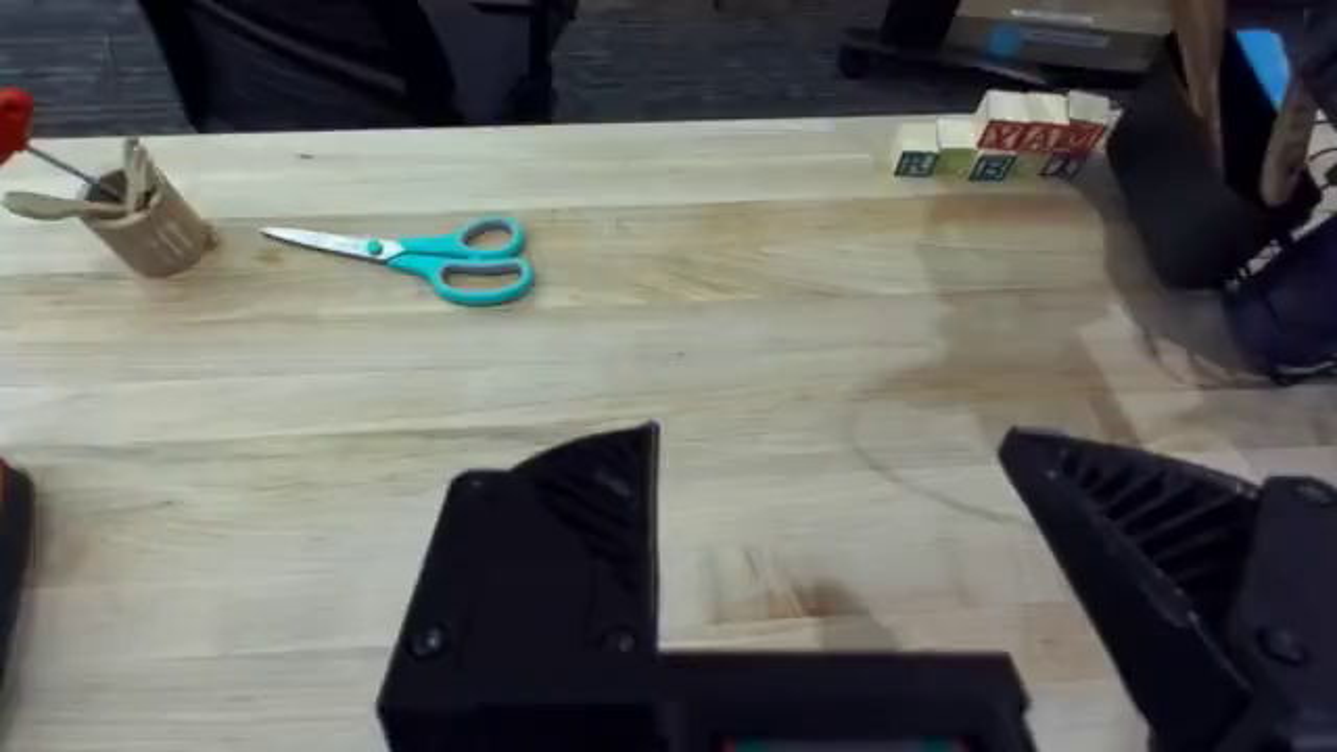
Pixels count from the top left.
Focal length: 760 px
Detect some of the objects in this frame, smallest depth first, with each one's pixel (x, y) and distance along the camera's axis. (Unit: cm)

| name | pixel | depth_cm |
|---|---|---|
| wooden spoon | [34, 205] | 47.8 |
| wooden cup | [163, 239] | 53.2 |
| teal scissors | [435, 260] | 55.9 |
| wooden letter block | [1001, 118] | 57.0 |
| wooden letter block | [1047, 113] | 57.4 |
| wooden letter block | [1089, 113] | 57.4 |
| wooden letter block | [916, 149] | 59.6 |
| wooden letter block | [957, 136] | 59.8 |
| wooden letter block | [989, 166] | 60.8 |
| wooden letter block | [1058, 163] | 60.9 |
| wooden letter block | [1028, 166] | 61.0 |
| black office chair | [235, 65] | 108.8 |

